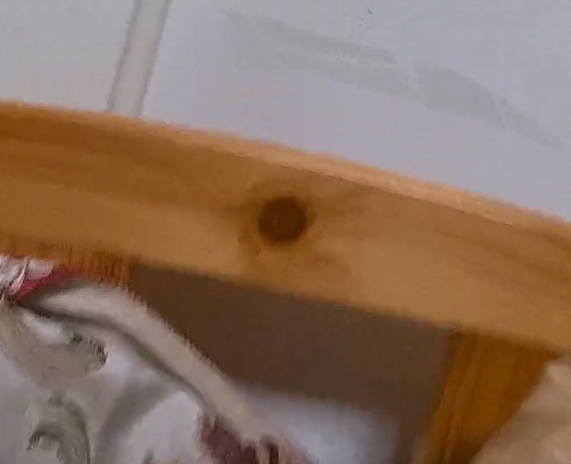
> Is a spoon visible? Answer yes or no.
No.
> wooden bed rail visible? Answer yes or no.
Yes.
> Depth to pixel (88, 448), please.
~21.3 centimetres.
